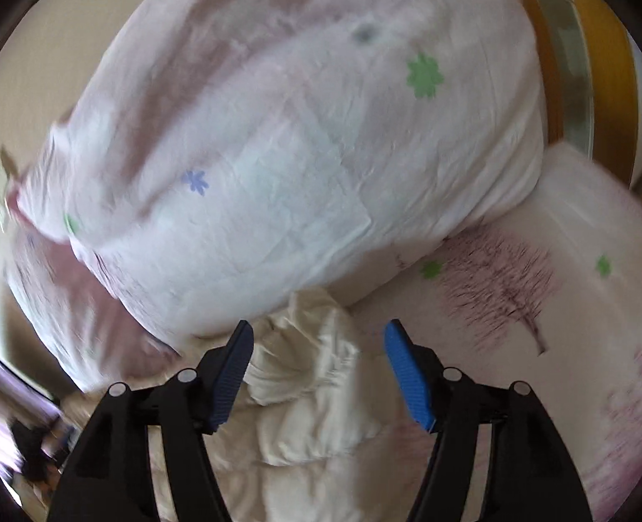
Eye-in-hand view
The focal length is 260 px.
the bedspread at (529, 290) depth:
17 cm
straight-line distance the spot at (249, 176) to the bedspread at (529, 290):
23 cm
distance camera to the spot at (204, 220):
14 cm
